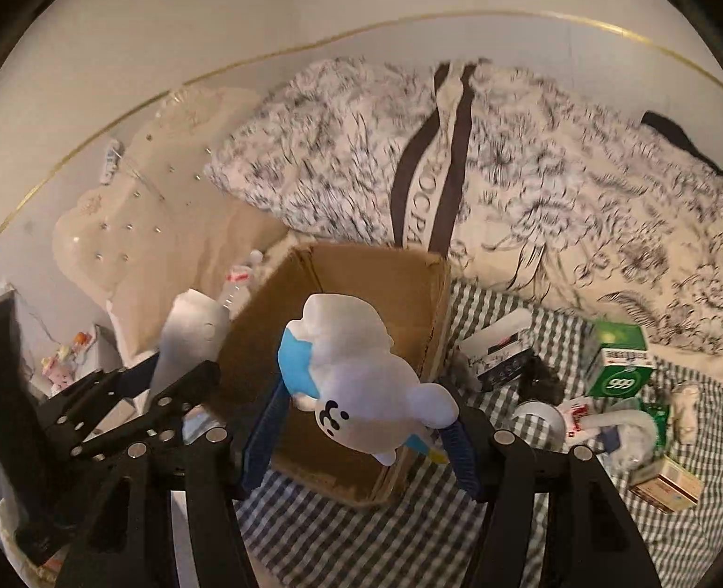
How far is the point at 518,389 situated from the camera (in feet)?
1.063

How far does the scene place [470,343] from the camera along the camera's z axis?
0.325m

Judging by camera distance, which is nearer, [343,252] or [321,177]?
[343,252]

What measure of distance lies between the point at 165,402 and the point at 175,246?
0.612m

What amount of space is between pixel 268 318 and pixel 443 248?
0.290 metres

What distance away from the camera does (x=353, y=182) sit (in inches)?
21.41

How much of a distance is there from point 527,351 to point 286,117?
0.817 metres

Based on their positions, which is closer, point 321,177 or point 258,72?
point 321,177

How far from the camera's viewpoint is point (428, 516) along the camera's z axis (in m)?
0.242

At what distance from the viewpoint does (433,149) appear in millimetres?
457

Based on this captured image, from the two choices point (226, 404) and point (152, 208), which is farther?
point (152, 208)

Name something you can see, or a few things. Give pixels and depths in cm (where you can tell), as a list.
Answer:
- open cardboard box (408, 290): 38.1 cm
- green carton (618, 360)
- bottle (188, 337): 16.0 cm
- tan box (665, 482)
- tape roll (539, 421): 28.7 cm

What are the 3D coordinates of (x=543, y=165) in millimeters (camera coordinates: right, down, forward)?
(297, -215, 371)

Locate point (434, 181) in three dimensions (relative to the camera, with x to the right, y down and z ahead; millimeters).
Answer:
(122, -189, 447)

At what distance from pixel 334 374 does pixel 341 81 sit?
0.818 meters

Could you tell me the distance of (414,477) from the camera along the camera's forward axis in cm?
27.8

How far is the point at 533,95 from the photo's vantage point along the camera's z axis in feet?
1.350

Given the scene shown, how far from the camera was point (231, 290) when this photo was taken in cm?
55.4
